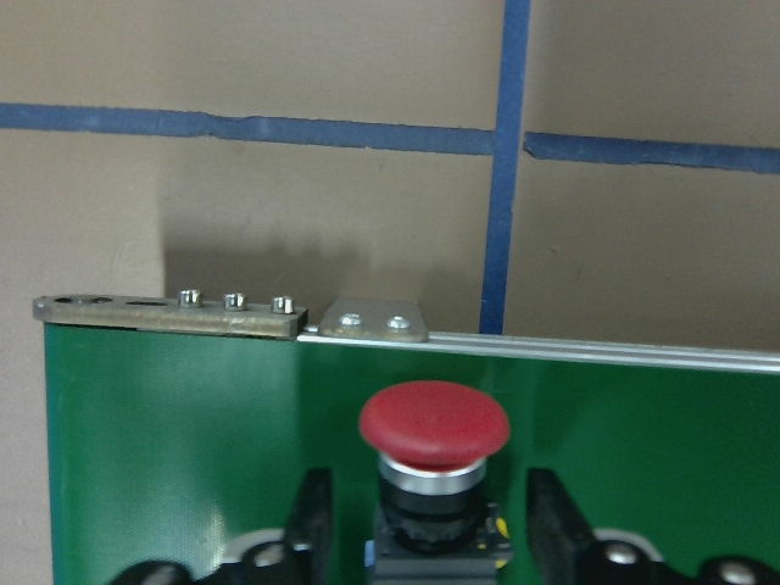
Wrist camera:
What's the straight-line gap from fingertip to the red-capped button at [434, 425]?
Estimated at 25mm.
